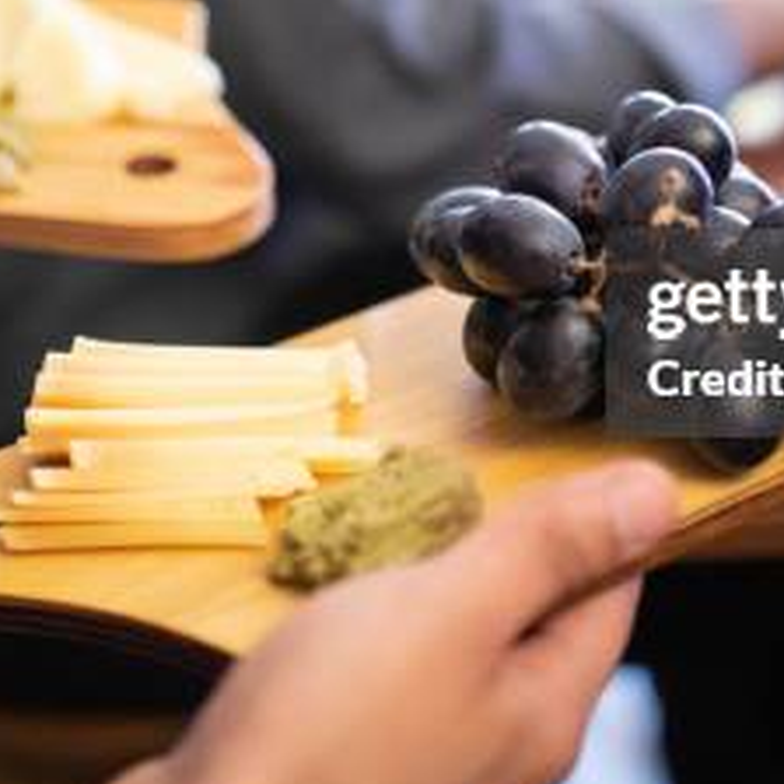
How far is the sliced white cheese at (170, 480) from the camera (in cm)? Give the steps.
Opposite edges: (25, 477), (314, 478)
Physical span: about 7.3 cm
Span in the image = sqrt((314 - 25)^2 + (478 - 477)^2) = 289 px
Focal length: about 2220 px
Depth = focal length * physical span / span in the image = 2220 * 7.3 / 289 = 56.1 cm
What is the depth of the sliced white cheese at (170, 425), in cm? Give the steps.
Opposite edges: (24, 432), (354, 425)
Physical span: about 8.7 cm
Span in the image = sqrt((354 - 24)^2 + (432 - 425)^2) = 330 px
Depth = focal length * physical span / span in the image = 2220 * 8.7 / 330 = 58.5 cm
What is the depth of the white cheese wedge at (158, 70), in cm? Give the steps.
Opposite edges: (121, 75), (222, 75)
Physical span: about 3.8 cm
Span in the image = 222 - 121 = 101 px
Depth = focal length * physical span / span in the image = 2220 * 3.8 / 101 = 83.5 cm
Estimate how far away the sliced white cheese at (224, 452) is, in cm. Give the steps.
Opposite edges: (67, 453), (379, 453)
Physical span: about 8.1 cm
Span in the image = 379 - 67 = 312 px
Depth = focal length * physical span / span in the image = 2220 * 8.1 / 312 = 57.6 cm
